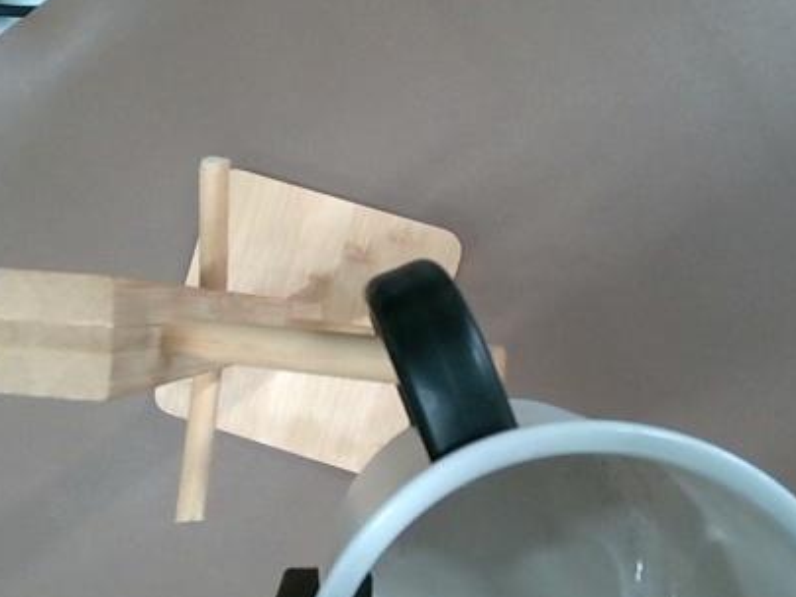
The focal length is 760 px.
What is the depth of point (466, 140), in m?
0.47
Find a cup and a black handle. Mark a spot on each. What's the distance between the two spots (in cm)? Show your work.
Cup: at (622, 564), depth ~ 19.8 cm
Black handle: at (454, 401), depth ~ 13.0 cm
Difference in the image plane ~ 6.9 cm
Depth difference = 19.8 - 13.0 = 6.8 cm
Straight-line distance = sqrt(difference in the image plane**2 + depth difference**2) = sqrt(6.9**2 + 6.8**2) = 9.7 cm
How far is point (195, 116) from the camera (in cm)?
48.4
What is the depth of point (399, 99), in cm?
47.6
